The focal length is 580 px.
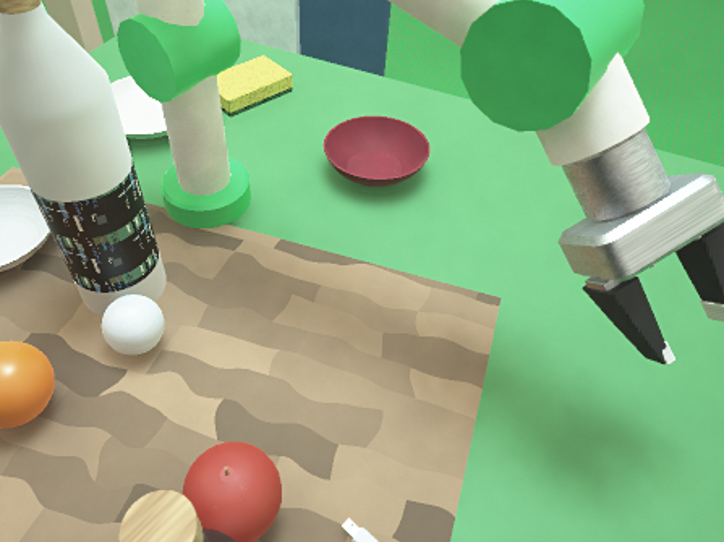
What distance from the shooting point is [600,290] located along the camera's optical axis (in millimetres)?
391

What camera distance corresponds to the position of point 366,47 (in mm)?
1684

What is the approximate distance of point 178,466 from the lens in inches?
18.50

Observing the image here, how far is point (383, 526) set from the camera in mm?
452

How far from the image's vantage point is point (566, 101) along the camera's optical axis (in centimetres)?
34.1

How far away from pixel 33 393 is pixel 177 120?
29.3 centimetres

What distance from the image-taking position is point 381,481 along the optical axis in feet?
1.560

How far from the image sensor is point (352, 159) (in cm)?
75.7

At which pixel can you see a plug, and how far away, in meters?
(363, 541), 0.431 meters

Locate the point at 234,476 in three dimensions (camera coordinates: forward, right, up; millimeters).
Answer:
(400, -90, -145)

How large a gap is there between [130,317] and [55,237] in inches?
3.84

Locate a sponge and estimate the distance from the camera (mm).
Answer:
(251, 84), 822 mm

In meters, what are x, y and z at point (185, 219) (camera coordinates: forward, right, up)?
(0.647, -0.202, 0.059)

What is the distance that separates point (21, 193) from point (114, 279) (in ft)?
0.738

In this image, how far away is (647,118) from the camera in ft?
1.184

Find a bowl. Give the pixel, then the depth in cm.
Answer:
[376,151], 77.2 cm
